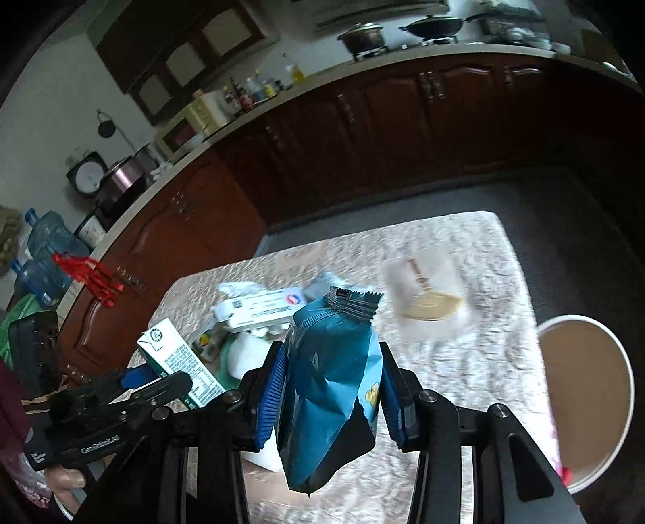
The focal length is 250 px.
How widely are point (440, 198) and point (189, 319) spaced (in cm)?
129.0

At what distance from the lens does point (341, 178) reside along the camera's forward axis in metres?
1.251

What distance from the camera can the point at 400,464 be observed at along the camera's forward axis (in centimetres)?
17.8

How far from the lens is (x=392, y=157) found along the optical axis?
1.116 m

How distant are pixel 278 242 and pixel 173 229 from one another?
0.696 m

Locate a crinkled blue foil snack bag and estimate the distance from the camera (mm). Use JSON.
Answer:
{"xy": [329, 387], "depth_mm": 85}

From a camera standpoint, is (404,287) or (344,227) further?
(344,227)

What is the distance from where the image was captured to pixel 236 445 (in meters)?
0.061

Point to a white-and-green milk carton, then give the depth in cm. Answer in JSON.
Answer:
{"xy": [179, 365], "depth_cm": 15.3}

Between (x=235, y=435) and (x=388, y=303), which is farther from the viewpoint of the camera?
(x=388, y=303)

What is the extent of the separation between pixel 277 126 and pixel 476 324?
4.052 feet

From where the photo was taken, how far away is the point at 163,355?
0.489ft

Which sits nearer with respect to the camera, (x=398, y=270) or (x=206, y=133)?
(x=398, y=270)

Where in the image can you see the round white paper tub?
[585,399]

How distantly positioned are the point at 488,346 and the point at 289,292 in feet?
0.880

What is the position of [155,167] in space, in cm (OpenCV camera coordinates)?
(-86.4, -61.9, 95.7)

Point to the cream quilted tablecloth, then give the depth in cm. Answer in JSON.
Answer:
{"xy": [492, 323], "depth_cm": 22.5}

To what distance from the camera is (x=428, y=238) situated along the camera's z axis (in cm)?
34.7

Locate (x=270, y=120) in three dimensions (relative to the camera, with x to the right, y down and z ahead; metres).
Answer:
(-0.264, -0.828, 1.020)

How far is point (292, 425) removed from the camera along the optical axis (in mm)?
88

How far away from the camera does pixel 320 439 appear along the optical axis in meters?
0.081
